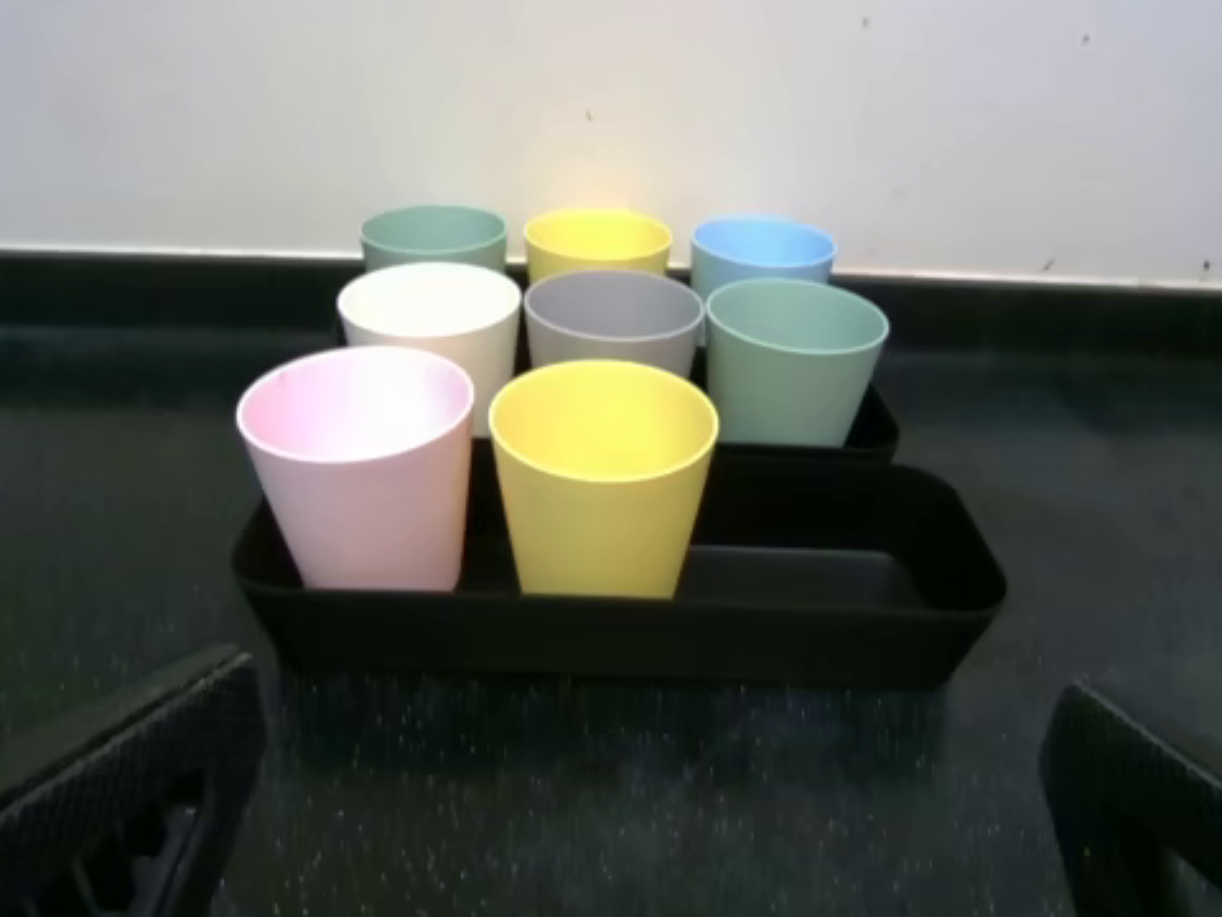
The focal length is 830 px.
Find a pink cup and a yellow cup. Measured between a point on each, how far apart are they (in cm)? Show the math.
Pink cup: at (355, 416), depth ≈ 30.3 cm
Yellow cup: at (604, 421), depth ≈ 30.3 cm
Difference across the image ≈ 9.1 cm
Depth difference = 30.3 - 30.3 = 0.0 cm
Distance = sqrt(difference across the image^2 + depth difference^2) = sqrt(9.1^2 + 0.0^2) = 9.1 cm
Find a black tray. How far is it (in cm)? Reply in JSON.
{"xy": [841, 584], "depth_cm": 33.9}
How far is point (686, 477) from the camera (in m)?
0.249
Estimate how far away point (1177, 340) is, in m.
0.519
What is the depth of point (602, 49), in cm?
42.4
